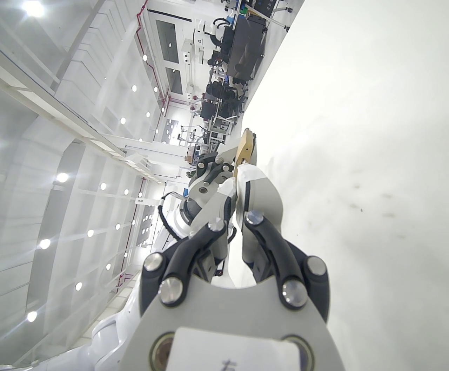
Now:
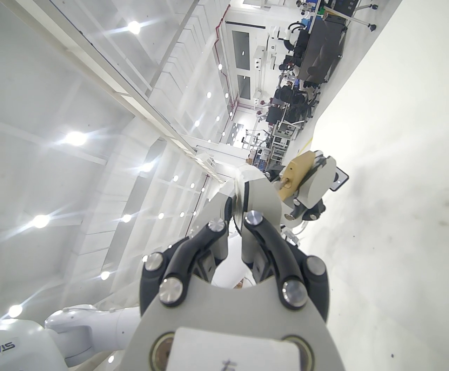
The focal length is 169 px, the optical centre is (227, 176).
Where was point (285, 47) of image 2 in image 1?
[211, 42]
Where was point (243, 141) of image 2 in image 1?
[179, 138]
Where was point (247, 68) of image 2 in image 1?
[176, 61]
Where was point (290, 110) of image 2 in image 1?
[223, 106]
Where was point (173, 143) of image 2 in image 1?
[95, 145]
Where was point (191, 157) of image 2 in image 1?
[119, 160]
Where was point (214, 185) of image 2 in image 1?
[154, 188]
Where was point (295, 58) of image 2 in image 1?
[223, 54]
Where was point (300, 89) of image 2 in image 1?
[230, 85]
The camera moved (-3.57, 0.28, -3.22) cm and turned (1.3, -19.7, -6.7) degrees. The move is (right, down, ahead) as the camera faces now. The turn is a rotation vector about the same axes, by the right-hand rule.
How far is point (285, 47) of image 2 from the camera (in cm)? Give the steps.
In image 1: (211, 42)
Lens distortion: small
Corrected for the turn = (211, 42) rotated by (-1.3, 19.7, 6.7) degrees = (286, 45)
Disparity in y = 45 − 47 = -2 px, too small to triangulate
Depth ≈ 312.9 cm
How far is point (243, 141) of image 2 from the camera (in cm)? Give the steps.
In image 1: (179, 138)
Lens distortion: small
Corrected for the turn = (179, 138) rotated by (-1.3, 19.7, 6.7) degrees = (243, 141)
Disparity in x = 243 − 243 = 0 px, too small to triangulate
Depth ≈ 598.8 cm
